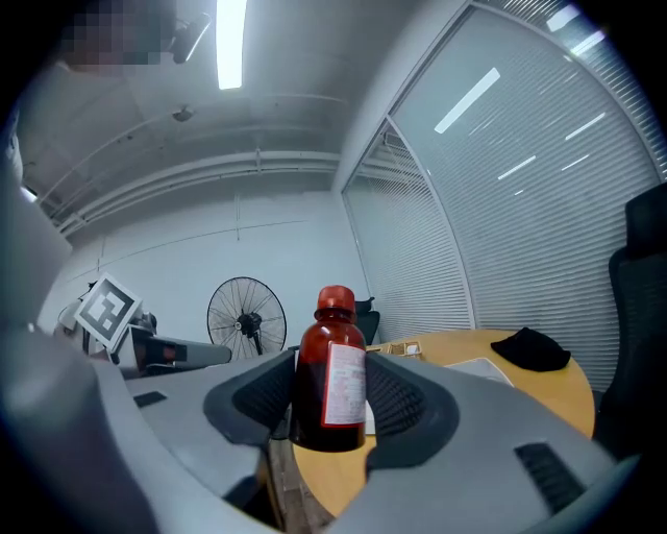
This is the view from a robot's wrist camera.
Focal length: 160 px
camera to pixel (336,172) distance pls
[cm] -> Roughly 190.8 centimeters from the viewpoint.
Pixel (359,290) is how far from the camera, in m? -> I'd say 1.791 meters.
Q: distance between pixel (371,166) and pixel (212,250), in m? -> 1.892 meters or so.
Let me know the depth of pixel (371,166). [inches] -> Roughly 51.5 inches from the viewpoint.
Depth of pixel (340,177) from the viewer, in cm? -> I'd say 184.8 centimeters.
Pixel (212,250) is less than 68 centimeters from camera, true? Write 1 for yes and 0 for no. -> 0
